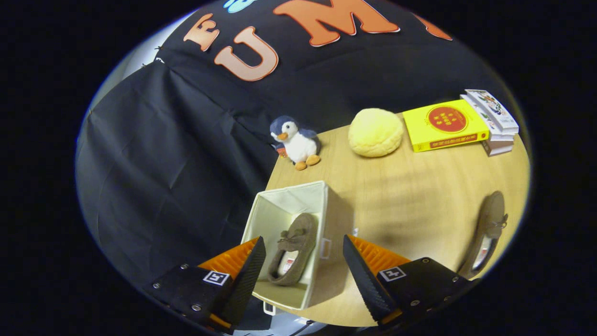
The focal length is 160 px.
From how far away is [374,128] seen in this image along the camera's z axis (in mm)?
366

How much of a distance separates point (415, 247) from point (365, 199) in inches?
7.87

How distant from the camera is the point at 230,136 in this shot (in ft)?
2.857

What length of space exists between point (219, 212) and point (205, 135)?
52.9 cm

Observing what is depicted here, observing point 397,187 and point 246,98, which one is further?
point 246,98

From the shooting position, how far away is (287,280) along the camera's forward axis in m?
0.265

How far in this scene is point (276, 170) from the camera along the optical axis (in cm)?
71.1

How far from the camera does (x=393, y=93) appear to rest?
47.0 centimetres

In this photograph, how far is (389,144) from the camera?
14.37 inches

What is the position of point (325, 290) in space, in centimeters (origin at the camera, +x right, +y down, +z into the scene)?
(4.3, 23.6, 18.3)

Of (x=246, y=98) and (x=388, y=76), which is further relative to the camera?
(x=246, y=98)

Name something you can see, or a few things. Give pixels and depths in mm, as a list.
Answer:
- bench (413, 187): 311 mm
- open box (326, 212): 243 mm

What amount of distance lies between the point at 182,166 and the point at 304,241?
2.529ft

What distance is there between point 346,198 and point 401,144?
0.855 ft

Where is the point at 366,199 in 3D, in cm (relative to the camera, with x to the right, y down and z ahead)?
(17.8, 9.3, 37.8)

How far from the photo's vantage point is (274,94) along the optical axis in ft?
2.271

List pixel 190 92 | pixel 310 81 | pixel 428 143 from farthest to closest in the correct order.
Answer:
pixel 190 92, pixel 310 81, pixel 428 143

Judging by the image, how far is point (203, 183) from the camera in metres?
0.772
